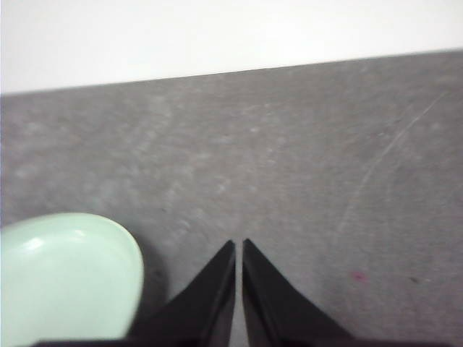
Prompt: Measured only along the gripper's pointing direction, how far away from the fingertips is the green plate located at (66, 280), in mm? Just the number.
Response: 122

Prompt: Before grasping the green plate located at (66, 280), what lateral and vertical alignment move is needed, in mm? Just the number. Count right and up as positive.
Response: -145, -114

